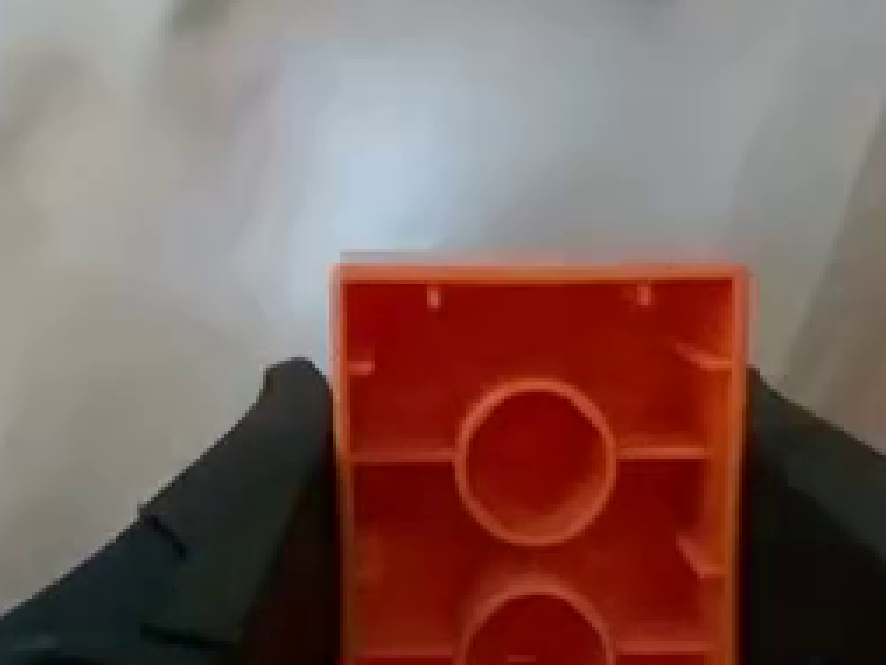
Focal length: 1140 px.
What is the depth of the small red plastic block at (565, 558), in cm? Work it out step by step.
Physical size ≈ 3.0 cm
Endpoints: (346, 556), (735, 560)
Size in pixels = √((735 - 346)² + (560 - 556)²) = 389 px
Depth = focal length · physical size / size in pixels = 1140 · 3.0 / 389 = 8.8 cm
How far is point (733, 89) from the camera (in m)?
0.17
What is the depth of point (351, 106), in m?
0.17
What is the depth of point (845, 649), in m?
0.07
